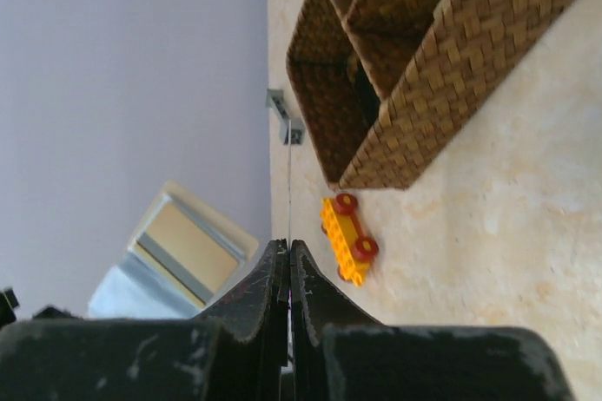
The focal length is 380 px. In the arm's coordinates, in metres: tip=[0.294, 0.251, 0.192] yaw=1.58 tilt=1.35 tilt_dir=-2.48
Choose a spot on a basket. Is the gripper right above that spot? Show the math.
Basket: at (456, 36)
Going straight down, the gripper lands at: (585, 234)
Gap right in the picture ≈ -0.026 m
Gap up in the picture ≈ 0.112 m
Picture right, in the arm's axes = (cos(yaw), sin(yaw)) = (cos(1.58), sin(1.58)) = (-0.009, 1.000)
Picture up, in the arm's axes = (-sin(yaw), cos(yaw)) = (-1.000, -0.009)
Move = gap right × picture right + gap up × picture up = -0.026 × (-0.009, 1.000) + 0.112 × (-1.000, -0.009) = (-0.112, -0.027) m
Goal = tip + move = (0.294, 0.251) + (-0.112, -0.027) = (0.182, 0.224) m
Distance to move = √((-0.112)² + (-0.027)²) = 0.115 m
Lined up (within 0.02 m)? 0.115 ≥ 0.02, so no
